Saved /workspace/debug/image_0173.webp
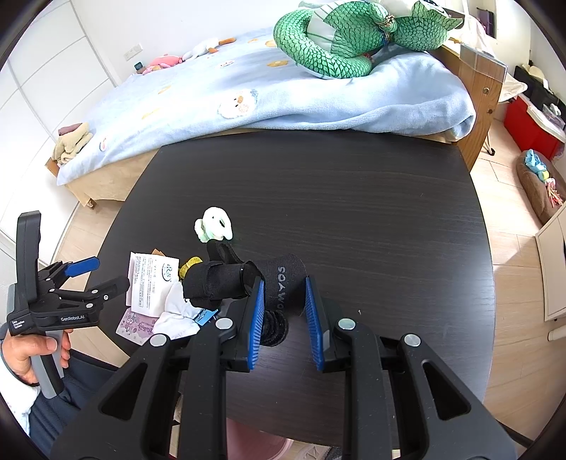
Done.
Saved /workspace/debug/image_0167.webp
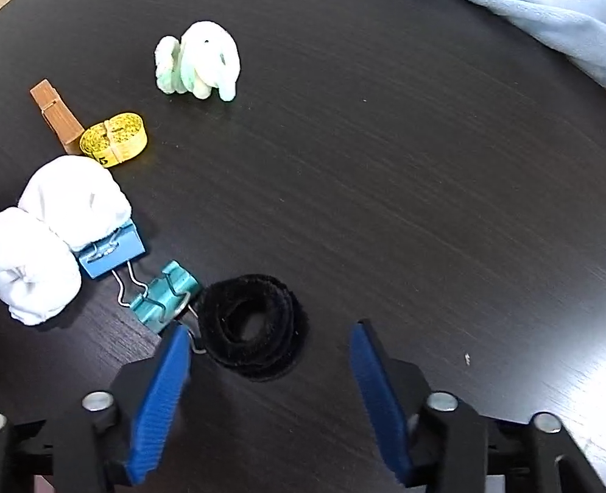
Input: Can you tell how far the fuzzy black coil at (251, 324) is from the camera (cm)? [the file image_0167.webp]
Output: about 13.3 centimeters
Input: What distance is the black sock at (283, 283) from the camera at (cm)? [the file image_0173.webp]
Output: about 12.1 centimeters
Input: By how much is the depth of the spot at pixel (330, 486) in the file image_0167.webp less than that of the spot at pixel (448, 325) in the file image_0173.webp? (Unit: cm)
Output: 2.8 centimeters
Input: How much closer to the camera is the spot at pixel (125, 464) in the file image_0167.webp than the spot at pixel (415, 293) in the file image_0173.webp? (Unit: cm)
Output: 10.8 centimeters
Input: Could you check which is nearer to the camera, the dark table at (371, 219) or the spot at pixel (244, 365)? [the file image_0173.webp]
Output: the spot at pixel (244, 365)
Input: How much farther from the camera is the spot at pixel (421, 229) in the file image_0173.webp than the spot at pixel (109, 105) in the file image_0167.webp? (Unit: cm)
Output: 3.1 centimeters
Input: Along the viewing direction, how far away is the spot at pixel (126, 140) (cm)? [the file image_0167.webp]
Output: about 14.7 centimeters
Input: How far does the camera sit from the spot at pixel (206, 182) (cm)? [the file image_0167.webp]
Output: about 15.5 centimeters
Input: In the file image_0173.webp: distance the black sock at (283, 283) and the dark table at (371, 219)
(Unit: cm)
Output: about 14.2 centimeters
